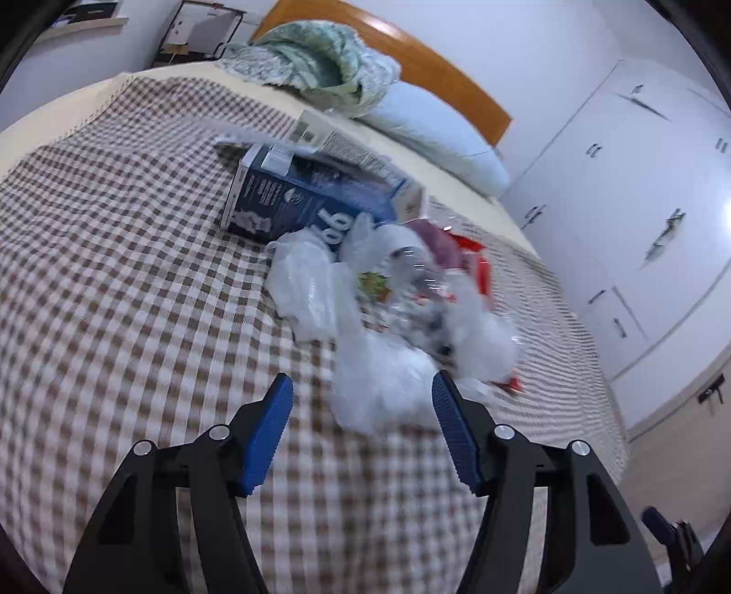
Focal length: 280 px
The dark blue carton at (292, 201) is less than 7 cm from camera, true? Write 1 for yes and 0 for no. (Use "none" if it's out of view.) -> 0
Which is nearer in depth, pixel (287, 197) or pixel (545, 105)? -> Pixel (287, 197).
